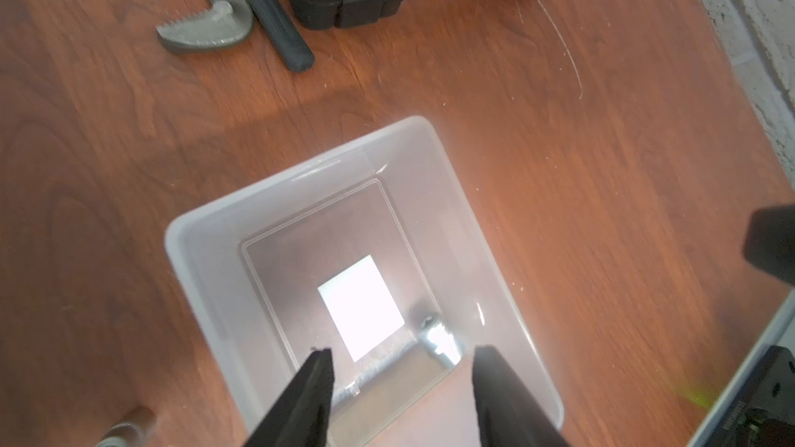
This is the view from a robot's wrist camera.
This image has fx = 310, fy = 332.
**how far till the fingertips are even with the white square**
7.3 cm

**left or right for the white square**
Left

